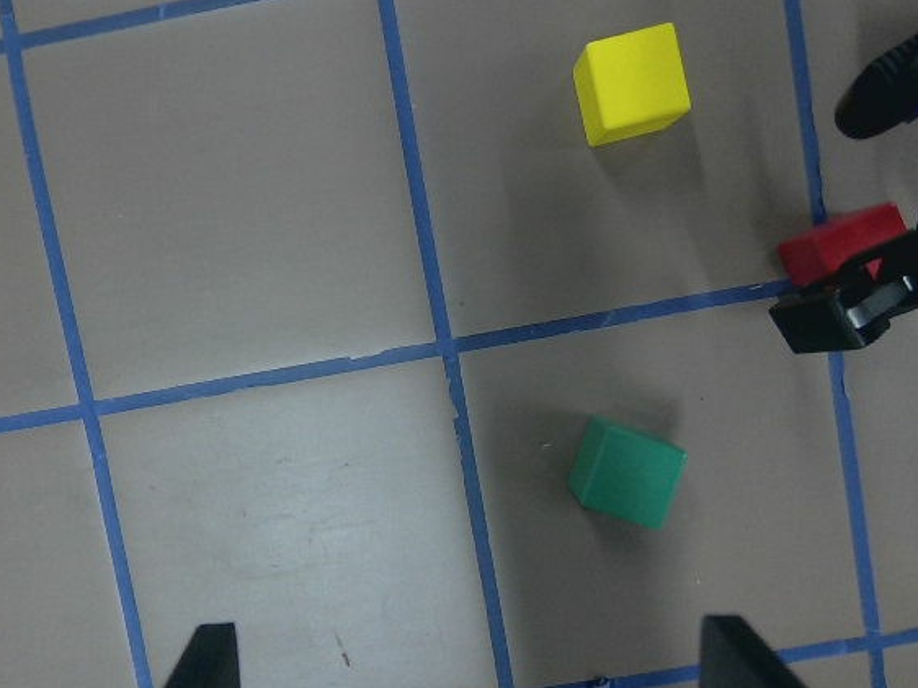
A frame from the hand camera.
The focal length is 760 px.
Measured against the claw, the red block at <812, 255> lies right.
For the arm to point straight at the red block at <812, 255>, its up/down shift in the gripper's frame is 3.5 inches up.
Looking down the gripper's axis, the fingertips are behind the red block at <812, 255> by 11.2 inches.
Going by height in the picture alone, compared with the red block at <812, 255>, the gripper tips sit lower.
